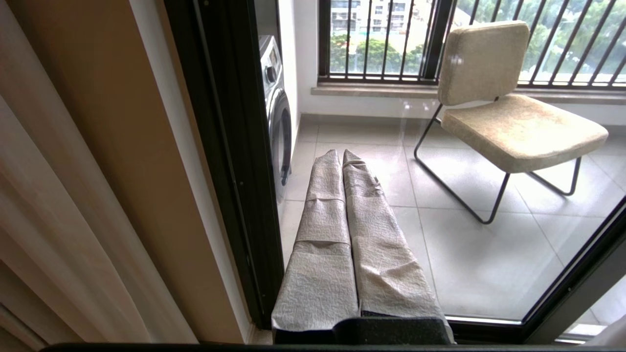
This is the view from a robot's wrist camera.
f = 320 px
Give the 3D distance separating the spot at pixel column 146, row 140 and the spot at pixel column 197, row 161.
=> 0.11 m
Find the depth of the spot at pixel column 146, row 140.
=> 0.54 m
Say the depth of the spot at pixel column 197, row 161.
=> 0.62 m
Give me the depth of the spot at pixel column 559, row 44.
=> 1.94 m
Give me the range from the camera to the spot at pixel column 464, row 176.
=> 1.84 m
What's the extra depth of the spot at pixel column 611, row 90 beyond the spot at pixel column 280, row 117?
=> 0.71 m
